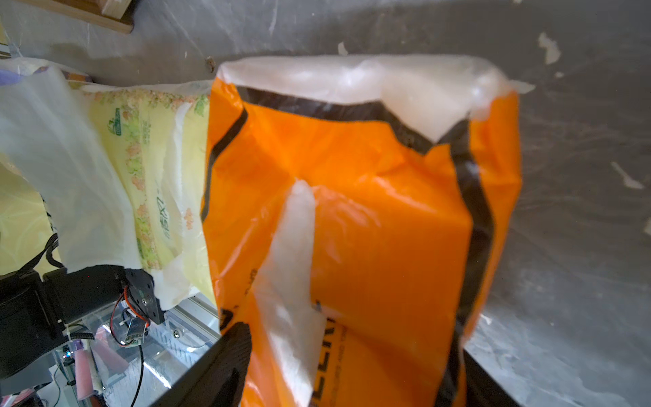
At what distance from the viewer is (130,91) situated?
14.0cm

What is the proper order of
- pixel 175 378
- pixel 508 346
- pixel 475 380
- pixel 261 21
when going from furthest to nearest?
pixel 175 378, pixel 261 21, pixel 508 346, pixel 475 380

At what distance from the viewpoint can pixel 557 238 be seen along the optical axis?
0.315ft

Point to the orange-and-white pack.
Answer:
(352, 211)

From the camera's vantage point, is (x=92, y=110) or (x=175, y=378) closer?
(x=92, y=110)

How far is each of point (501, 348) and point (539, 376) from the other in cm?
1.9

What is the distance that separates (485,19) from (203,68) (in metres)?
0.174

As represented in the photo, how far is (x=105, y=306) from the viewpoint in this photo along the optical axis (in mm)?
289

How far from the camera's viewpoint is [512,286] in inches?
4.24

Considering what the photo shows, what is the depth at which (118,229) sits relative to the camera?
6.49 inches

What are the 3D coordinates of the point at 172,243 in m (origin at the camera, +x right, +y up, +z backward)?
(-0.102, -0.023, -0.145)

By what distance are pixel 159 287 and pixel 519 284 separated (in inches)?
8.99

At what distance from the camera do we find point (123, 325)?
303mm

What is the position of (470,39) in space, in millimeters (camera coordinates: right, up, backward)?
(57, 64, -94)

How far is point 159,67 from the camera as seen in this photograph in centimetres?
18.9

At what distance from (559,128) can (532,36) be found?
3.4 cm

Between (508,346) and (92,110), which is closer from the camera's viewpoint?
(508,346)

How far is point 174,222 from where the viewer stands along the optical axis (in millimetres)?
138
